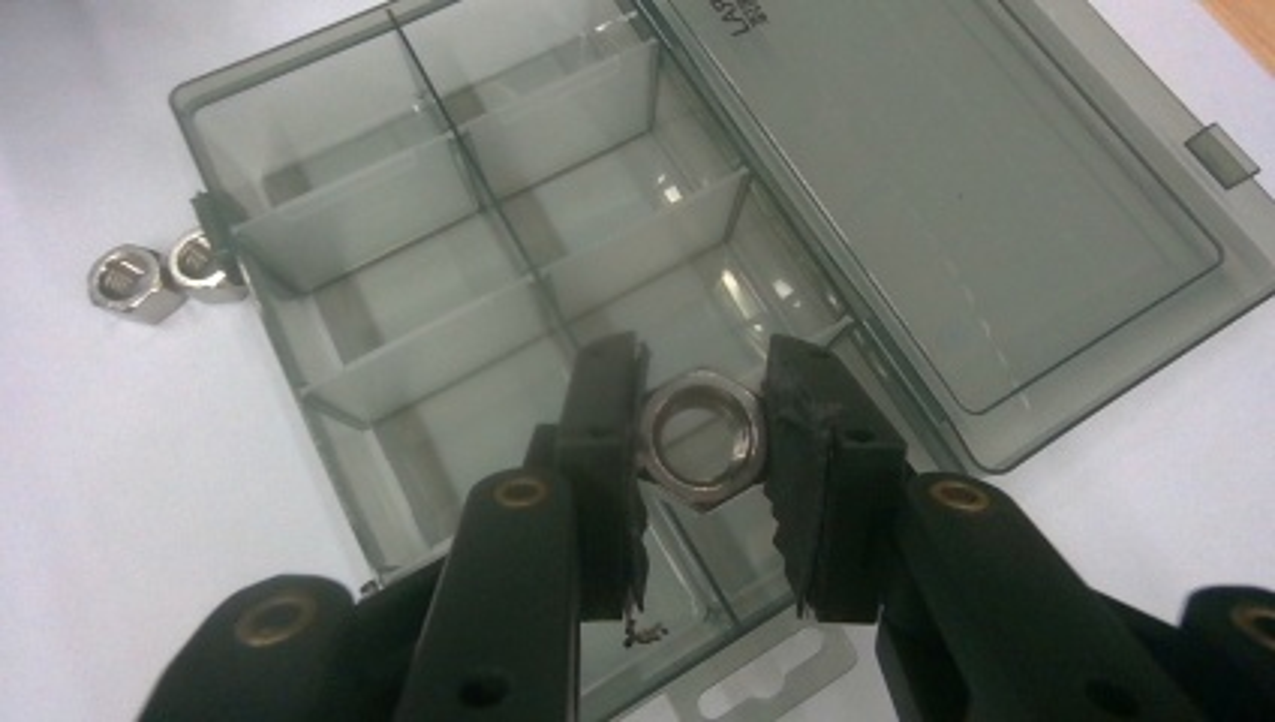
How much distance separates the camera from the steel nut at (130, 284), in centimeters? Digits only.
20.0

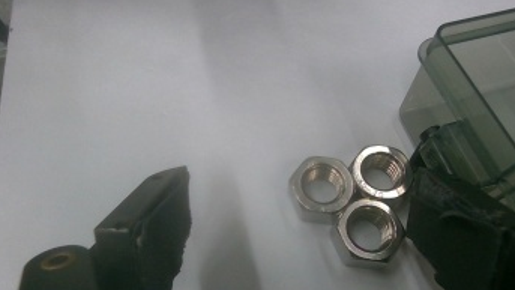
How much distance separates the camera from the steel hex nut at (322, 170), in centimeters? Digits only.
11.9

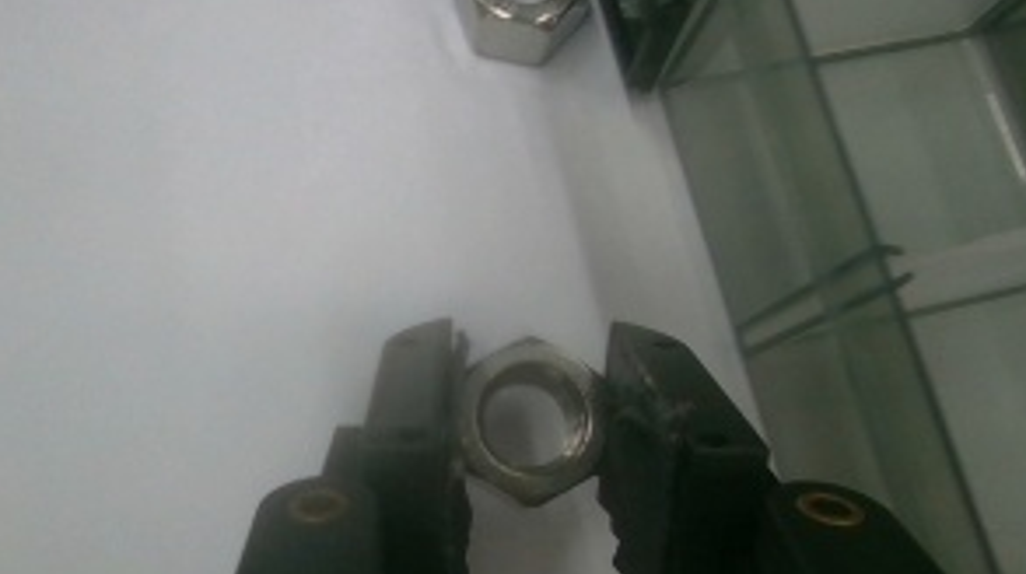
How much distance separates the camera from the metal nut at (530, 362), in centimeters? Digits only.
9.3

